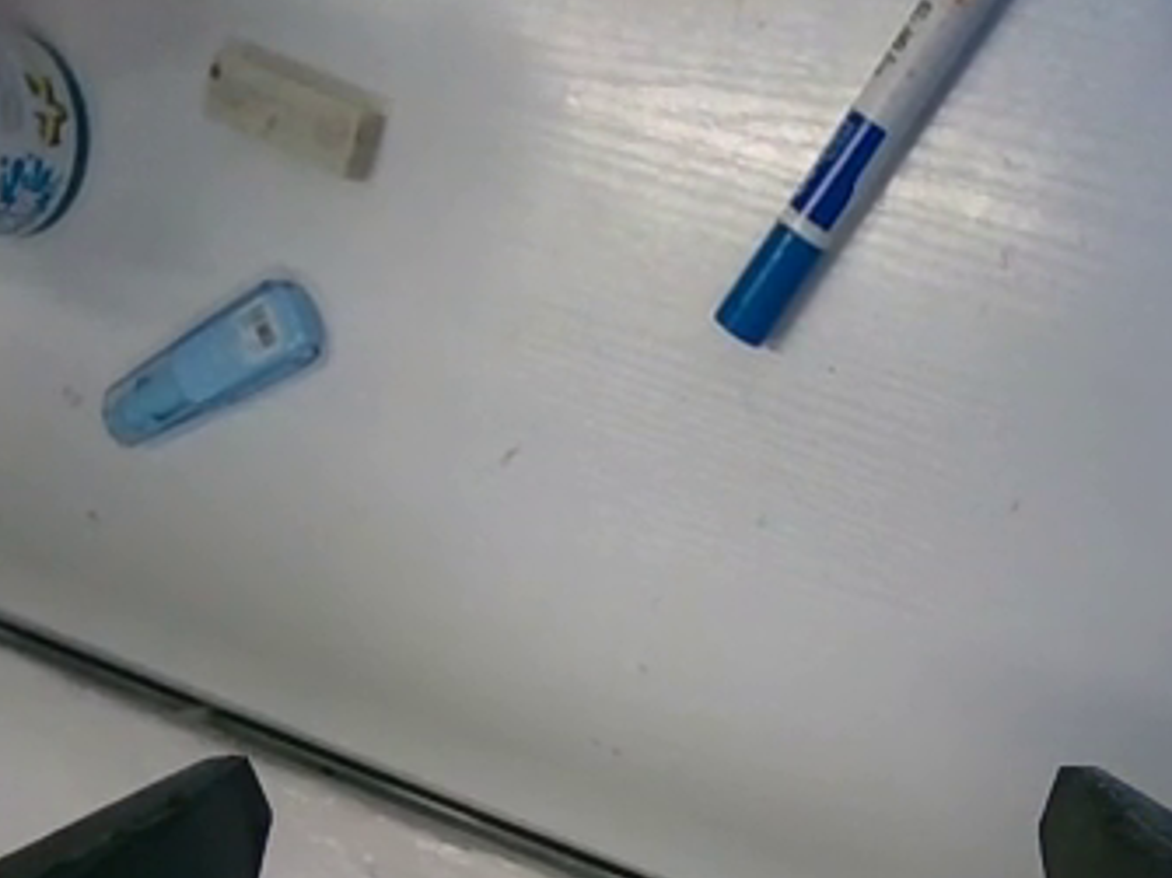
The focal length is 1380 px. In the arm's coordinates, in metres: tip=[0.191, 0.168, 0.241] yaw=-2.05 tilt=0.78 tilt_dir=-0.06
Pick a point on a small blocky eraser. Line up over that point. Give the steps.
Small blocky eraser: pixel (267, 96)
Going straight down, the gripper lands at: (1009, 552)
Gap right in the picture ≈ -0.213 m
Gap up in the picture ≈ 0.125 m
Picture right, in the arm's axes = (cos(yaw), sin(yaw)) = (cos(-2.05), sin(-2.05)) = (-0.461, -0.887)
Picture up, in the arm's axes = (-sin(yaw), cos(yaw)) = (0.887, -0.461)
Move = gap right · picture right + gap up · picture up = -0.213 · (-0.461, -0.887) + 0.125 · (0.887, -0.461) = (0.209, 0.131) m
New position = tip + move = (0.191, 0.168) + (0.209, 0.131) = (0.400, 0.299) m
Distance to move = √(0.209² + 0.131²) = 0.247 m
Lined up before moving (within 0.02 m)? 0.247 ≥ 0.02, so no
